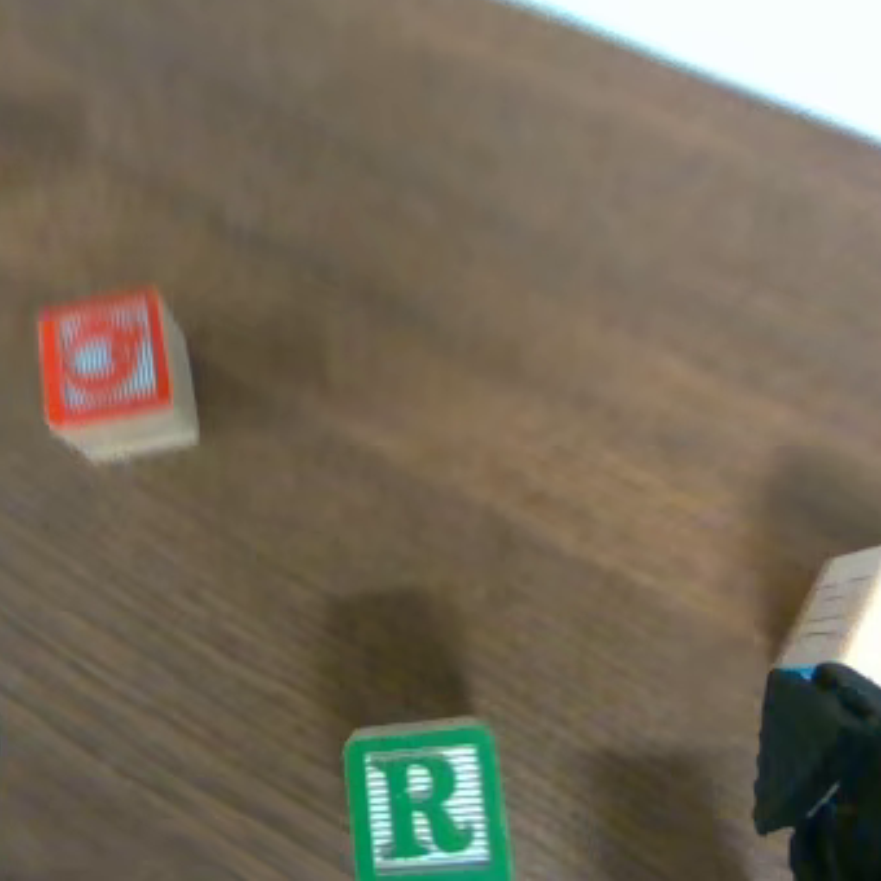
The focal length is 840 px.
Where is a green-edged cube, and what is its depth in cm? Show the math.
Position in the image: (423, 773)
Edge pixels: (352, 813), (501, 797)
Size in the image = √((501 - 352)² + (813 - 797)²) = 150 px
Real size ≈ 3.0 cm
Distance from the camera = focal length × real size / size in the image = 840 × 3.0 / 150 = 16.8 cm
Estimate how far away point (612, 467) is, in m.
0.214
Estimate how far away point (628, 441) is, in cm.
21.6
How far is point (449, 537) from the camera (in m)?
0.212
